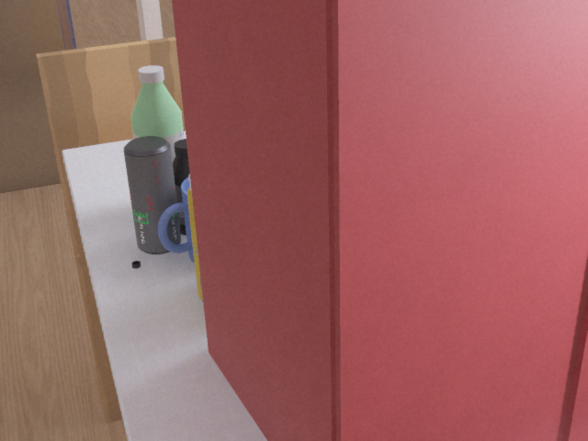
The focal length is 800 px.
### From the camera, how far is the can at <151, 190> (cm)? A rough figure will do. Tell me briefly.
Close to 91 centimetres.

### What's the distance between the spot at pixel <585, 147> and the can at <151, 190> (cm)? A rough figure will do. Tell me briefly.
Estimated: 52 centimetres.

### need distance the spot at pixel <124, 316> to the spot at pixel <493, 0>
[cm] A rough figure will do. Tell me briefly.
Around 54 centimetres.

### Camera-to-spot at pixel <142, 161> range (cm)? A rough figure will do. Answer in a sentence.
It's about 89 centimetres away.

